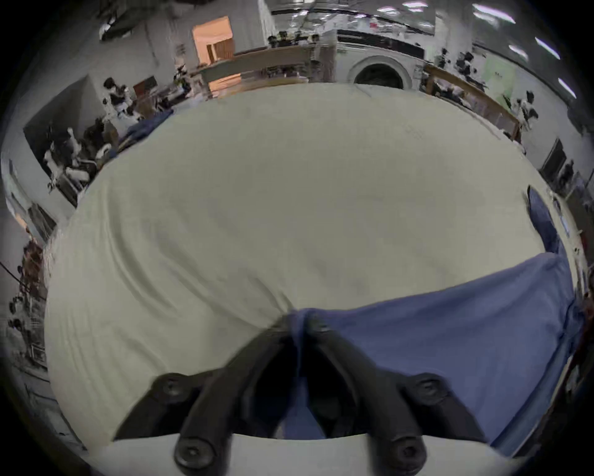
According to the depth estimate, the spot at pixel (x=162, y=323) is 10.5 cm from the camera.
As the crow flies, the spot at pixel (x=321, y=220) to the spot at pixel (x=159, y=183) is 23.8 cm.
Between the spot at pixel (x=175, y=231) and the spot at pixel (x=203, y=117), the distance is 38.4 cm.
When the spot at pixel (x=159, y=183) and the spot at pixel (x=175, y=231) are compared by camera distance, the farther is the spot at pixel (x=159, y=183).
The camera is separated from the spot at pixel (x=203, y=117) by 34.6 cm.
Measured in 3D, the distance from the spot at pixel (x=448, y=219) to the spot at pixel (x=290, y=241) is 15.9 cm.
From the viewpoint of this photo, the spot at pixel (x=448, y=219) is 13.4 cm away.
